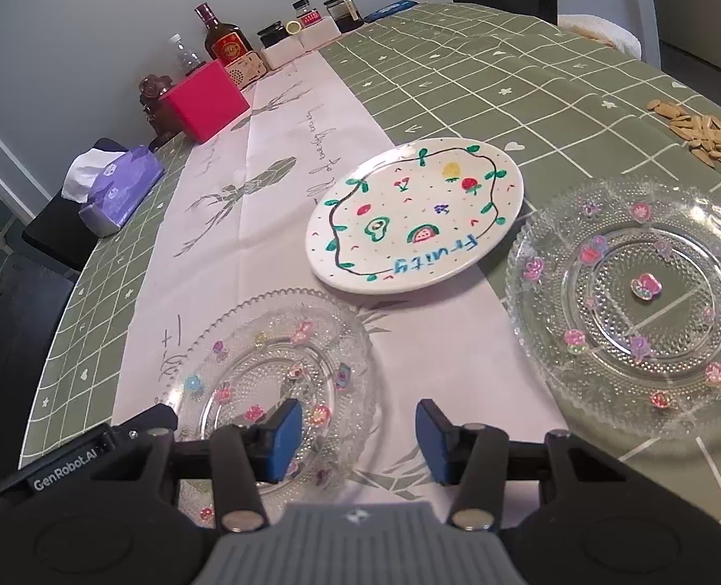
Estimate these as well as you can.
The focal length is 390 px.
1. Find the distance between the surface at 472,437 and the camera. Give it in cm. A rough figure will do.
9 cm or so.
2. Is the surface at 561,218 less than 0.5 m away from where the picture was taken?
Yep
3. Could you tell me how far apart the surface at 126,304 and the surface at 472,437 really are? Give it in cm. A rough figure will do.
Close to 41 cm.
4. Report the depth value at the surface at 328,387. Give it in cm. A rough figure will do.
About 20 cm from the camera.
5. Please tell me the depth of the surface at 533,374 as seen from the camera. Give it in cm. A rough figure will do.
Somewhere near 16 cm.
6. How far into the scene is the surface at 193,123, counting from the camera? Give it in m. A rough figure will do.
About 0.62 m from the camera.
